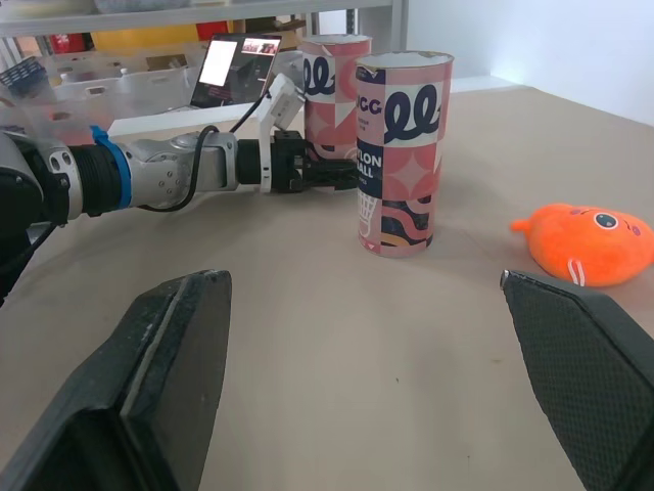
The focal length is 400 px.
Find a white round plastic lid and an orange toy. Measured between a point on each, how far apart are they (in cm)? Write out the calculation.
White round plastic lid: at (375, 60), depth ≈ 28.7 cm
Orange toy: at (587, 246), depth ≈ 27.4 cm
Offset in the image plane ≈ 19.6 cm
Depth offset = 28.7 - 27.4 = 1.3 cm
Distance = sqrt(offset in the image plane^2 + depth offset^2) = sqrt(19.6^2 + 1.3^2) = 19.6 cm
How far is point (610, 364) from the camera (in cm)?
6.4
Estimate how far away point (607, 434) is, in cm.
6.5
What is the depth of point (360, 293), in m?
0.303
